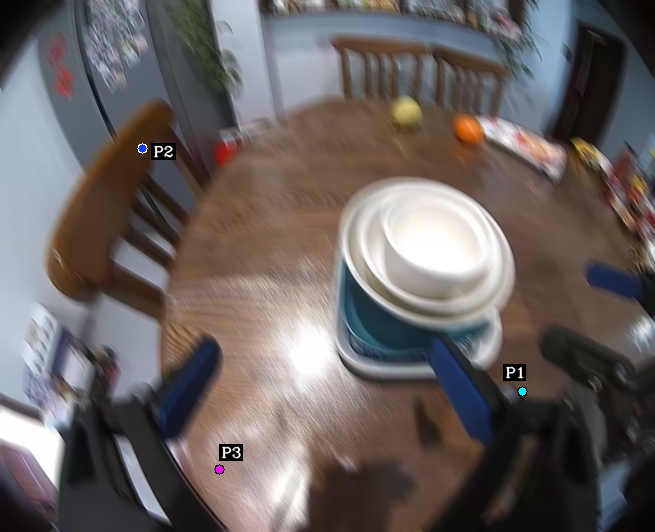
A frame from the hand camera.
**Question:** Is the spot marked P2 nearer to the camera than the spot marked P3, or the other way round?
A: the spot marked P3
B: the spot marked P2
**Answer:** A

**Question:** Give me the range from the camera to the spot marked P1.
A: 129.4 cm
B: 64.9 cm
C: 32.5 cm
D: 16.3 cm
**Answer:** D

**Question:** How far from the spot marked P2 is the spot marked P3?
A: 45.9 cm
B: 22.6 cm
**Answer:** A

